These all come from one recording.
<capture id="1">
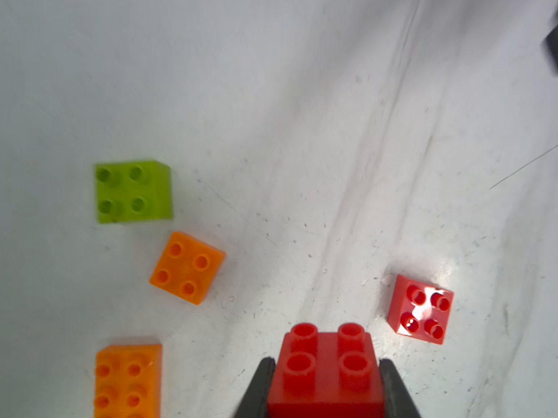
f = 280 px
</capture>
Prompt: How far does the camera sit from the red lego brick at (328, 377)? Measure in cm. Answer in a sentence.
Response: Measured from the camera, the red lego brick at (328, 377) is 7.4 centimetres away.

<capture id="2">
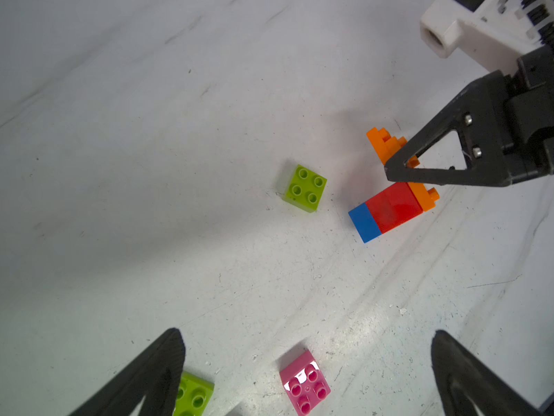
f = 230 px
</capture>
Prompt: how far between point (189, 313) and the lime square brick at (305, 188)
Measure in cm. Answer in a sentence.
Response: A straight line from point (189, 313) to the lime square brick at (305, 188) would be 13.8 centimetres long.

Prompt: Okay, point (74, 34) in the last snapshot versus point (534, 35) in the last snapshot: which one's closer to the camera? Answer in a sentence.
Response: Of point (534, 35) in the last snapshot and point (74, 34) in the last snapshot, the one nearer the lens is point (534, 35) in the last snapshot.

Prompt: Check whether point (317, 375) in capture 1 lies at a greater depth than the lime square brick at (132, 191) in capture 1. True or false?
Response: False.

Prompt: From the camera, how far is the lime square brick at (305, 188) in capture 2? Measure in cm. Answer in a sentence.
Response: The range from the camera to the lime square brick at (305, 188) in capture 2 is 21.0 centimetres.

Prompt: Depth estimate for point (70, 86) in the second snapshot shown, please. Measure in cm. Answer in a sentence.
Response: Along the camera's viewing axis, point (70, 86) in the second snapshot shown is 20.9 centimetres out.

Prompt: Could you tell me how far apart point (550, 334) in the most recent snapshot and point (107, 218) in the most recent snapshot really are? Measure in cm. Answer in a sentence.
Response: The distance from point (550, 334) in the most recent snapshot to point (107, 218) in the most recent snapshot is 51.4 centimetres.

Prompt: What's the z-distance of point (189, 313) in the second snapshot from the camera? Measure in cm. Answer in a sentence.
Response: The distance between the camera and point (189, 313) in the second snapshot comes out to 20.3 centimetres.

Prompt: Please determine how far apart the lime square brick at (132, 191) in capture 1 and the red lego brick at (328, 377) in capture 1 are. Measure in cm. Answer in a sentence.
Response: The distance from the lime square brick at (132, 191) in capture 1 to the red lego brick at (328, 377) in capture 1 is 13.6 centimetres.

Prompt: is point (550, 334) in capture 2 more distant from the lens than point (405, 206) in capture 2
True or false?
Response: True.

